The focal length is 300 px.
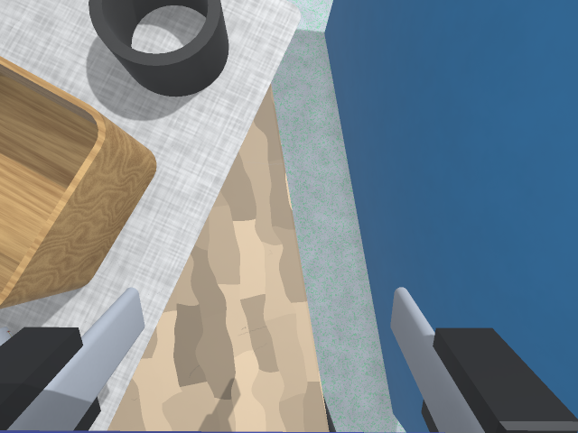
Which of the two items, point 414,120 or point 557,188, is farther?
point 414,120

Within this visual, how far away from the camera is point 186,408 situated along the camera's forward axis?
249mm

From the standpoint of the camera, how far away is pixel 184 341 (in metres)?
0.253

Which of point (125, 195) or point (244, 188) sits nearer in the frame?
point (125, 195)

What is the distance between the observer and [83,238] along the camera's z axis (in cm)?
21.0

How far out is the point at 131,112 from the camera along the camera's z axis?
26.4 centimetres

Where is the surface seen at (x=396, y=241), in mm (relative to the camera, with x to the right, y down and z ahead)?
(281, 65, 792)

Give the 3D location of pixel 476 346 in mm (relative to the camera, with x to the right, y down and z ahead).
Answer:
(46, 32, 74)

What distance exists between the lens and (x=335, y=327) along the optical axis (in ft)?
3.487

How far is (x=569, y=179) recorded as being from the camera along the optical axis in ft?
1.069

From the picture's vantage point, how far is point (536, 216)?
0.373 m

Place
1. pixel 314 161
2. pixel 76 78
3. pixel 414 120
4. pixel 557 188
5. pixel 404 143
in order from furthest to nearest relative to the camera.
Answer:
pixel 314 161 > pixel 404 143 > pixel 414 120 > pixel 557 188 > pixel 76 78

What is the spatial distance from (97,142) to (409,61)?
60.4cm

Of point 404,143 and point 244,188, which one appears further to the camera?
point 404,143

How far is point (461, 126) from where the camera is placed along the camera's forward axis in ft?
1.571

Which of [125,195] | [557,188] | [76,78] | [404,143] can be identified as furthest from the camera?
[404,143]

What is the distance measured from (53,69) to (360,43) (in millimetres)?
763

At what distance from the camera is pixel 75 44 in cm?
26.5

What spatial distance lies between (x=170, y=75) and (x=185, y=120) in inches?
1.61

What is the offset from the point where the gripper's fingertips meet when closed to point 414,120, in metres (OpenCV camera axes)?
(0.262, -0.228, 0.497)

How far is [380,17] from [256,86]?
0.579 m

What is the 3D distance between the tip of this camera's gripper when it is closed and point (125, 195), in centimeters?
17.3

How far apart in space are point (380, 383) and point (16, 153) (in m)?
1.162

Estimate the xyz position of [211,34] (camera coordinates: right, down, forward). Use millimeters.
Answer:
(-57, -134, 224)

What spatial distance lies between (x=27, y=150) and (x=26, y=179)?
0.96 inches

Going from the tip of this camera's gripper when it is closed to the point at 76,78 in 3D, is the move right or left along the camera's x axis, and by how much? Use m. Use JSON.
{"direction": "left", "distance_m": 0.176}
